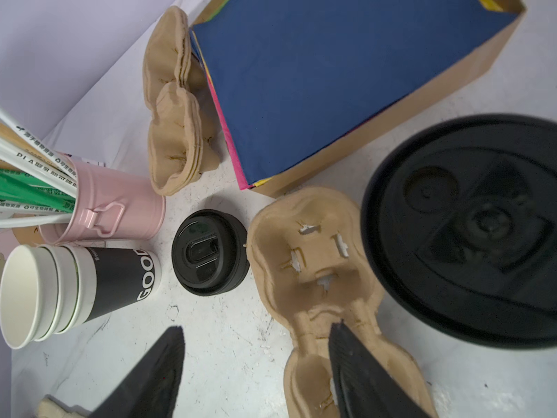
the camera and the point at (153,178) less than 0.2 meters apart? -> no
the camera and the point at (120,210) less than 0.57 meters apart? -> yes
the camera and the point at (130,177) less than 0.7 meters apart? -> yes
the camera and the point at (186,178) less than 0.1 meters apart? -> no
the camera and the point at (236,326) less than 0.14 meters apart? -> no
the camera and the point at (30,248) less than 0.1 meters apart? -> no
